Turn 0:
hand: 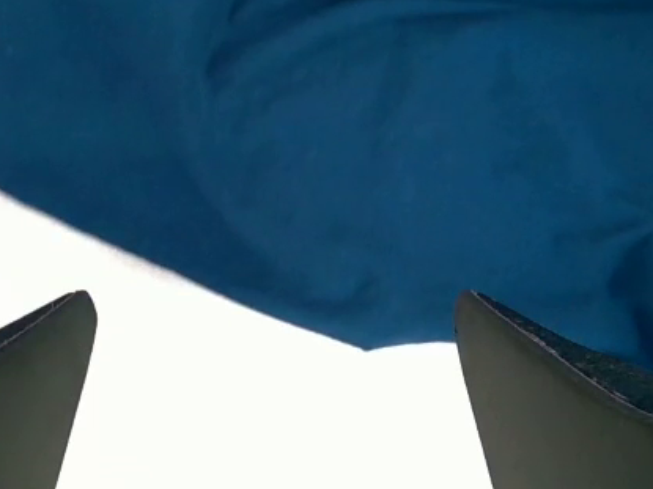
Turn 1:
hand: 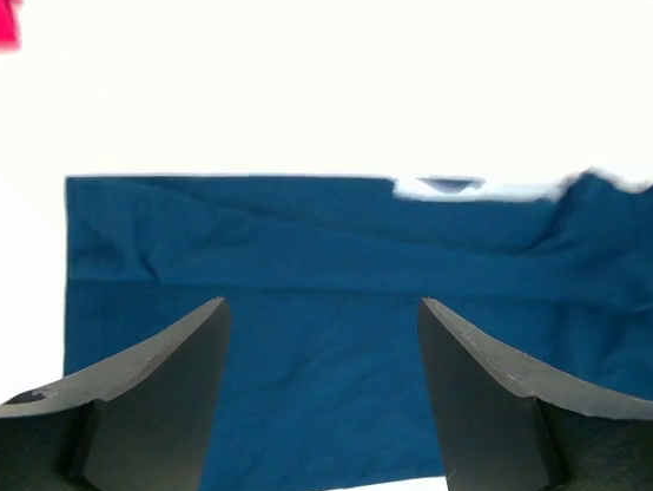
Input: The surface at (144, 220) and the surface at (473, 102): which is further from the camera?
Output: surface at (473, 102)
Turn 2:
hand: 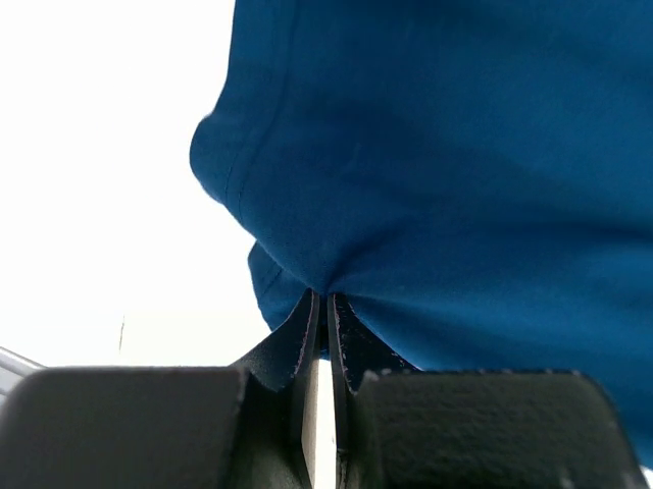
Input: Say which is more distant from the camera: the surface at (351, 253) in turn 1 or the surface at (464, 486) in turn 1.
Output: surface at (351, 253) in turn 1
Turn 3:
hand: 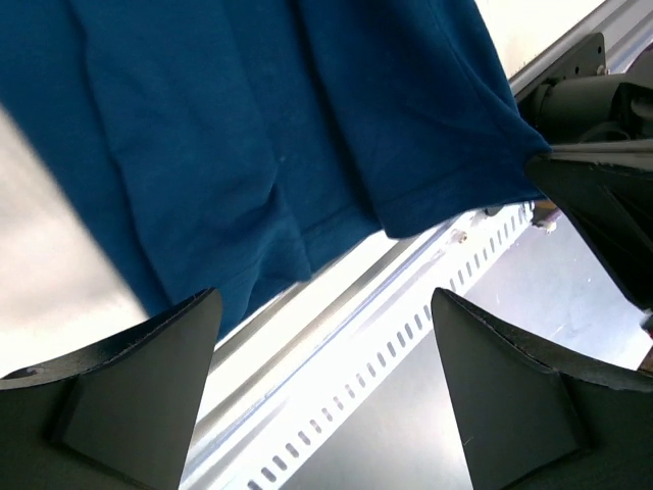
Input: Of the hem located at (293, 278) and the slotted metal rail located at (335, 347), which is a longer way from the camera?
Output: slotted metal rail
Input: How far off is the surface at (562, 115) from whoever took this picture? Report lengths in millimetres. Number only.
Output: 301
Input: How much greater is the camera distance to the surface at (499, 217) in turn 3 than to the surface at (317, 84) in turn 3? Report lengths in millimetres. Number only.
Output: 123
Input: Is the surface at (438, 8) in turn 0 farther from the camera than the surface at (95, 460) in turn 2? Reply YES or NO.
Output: YES
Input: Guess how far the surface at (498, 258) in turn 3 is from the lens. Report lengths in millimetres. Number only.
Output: 354
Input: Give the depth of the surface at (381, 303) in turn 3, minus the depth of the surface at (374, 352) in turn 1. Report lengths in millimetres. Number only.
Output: -105
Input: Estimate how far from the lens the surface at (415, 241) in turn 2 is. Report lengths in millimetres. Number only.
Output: 144
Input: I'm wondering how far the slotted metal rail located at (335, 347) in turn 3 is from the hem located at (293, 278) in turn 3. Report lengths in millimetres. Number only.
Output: 73
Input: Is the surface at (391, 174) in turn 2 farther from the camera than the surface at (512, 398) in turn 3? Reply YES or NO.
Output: YES
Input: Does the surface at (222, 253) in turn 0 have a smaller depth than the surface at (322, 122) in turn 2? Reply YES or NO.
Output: NO
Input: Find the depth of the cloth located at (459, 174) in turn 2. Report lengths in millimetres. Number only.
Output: 136
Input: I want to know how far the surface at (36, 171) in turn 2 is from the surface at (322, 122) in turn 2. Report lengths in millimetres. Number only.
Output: 172
